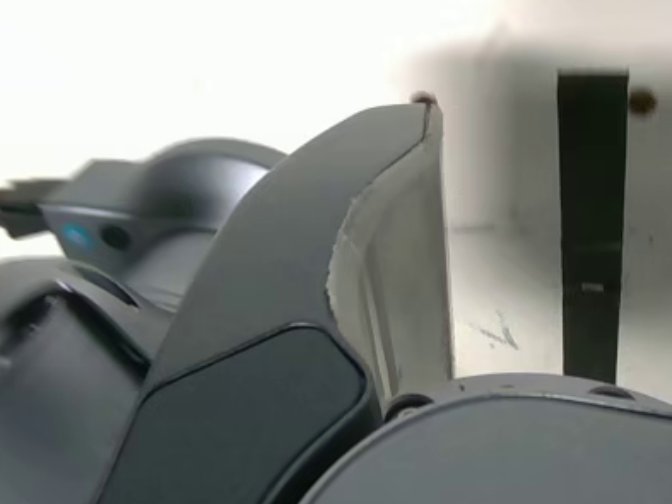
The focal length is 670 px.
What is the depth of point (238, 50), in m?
0.209
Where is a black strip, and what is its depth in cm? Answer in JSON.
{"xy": [594, 105], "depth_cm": 19.6}
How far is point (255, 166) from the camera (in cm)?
22.0
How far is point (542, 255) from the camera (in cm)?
23.0
